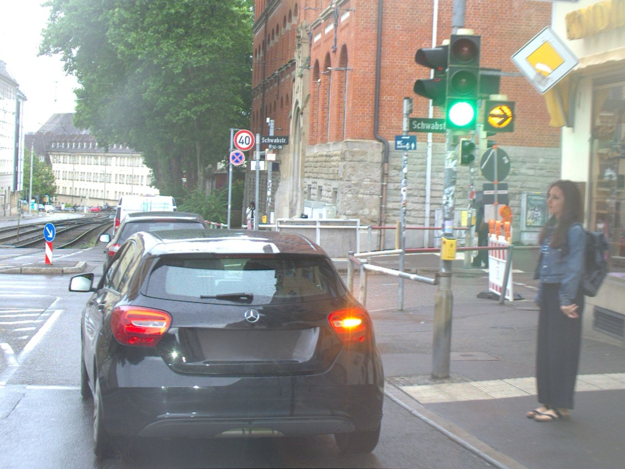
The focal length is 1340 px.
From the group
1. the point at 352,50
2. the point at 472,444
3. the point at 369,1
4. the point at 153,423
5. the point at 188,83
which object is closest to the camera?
the point at 153,423

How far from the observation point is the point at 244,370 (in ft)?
24.7

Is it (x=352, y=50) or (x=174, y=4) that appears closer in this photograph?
(x=352, y=50)

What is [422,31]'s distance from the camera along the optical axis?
3784 centimetres

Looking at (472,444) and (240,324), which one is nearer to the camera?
(240,324)

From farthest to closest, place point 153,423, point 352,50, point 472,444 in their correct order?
point 352,50 > point 472,444 > point 153,423

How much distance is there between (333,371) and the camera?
764cm

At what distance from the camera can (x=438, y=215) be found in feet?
124

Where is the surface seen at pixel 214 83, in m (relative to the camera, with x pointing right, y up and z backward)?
(-4.60, 7.01, -62.49)

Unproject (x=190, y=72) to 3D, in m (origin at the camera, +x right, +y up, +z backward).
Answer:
(-5.45, 7.20, -59.59)

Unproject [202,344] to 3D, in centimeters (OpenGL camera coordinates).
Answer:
(-62, -61, -752)

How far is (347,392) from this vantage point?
7.63m

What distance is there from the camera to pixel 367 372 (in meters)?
7.60

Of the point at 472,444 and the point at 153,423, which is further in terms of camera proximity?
the point at 472,444

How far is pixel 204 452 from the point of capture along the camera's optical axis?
24.3ft

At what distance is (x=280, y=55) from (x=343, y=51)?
36.7 m

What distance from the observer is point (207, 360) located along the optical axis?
7536 millimetres

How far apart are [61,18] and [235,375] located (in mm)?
65904

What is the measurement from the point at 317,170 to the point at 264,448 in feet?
133

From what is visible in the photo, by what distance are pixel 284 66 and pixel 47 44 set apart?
13.4 metres

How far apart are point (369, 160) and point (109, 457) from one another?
30.6m

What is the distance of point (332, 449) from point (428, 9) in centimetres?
3128

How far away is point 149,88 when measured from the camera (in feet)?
210
